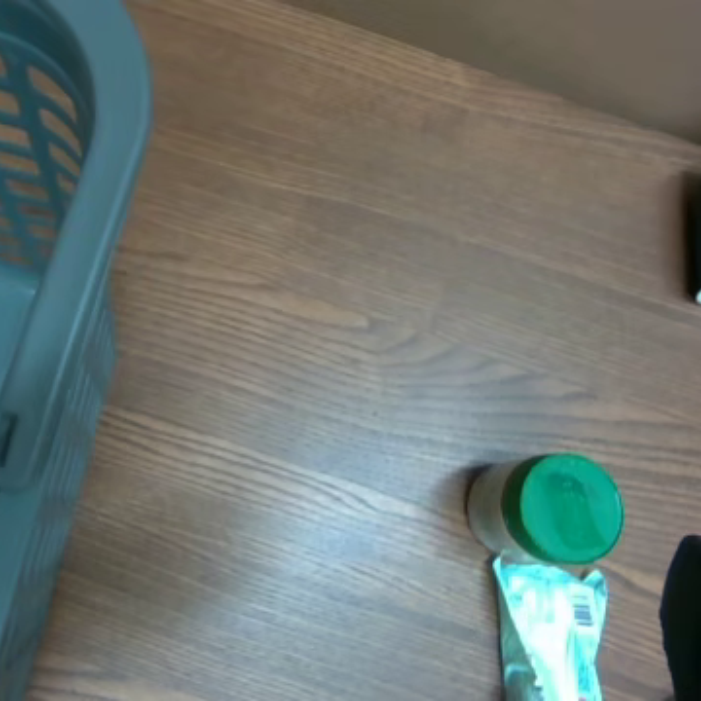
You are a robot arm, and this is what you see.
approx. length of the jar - 3.8 inches.
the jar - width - 2.4 inches.
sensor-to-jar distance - 14.8 inches.
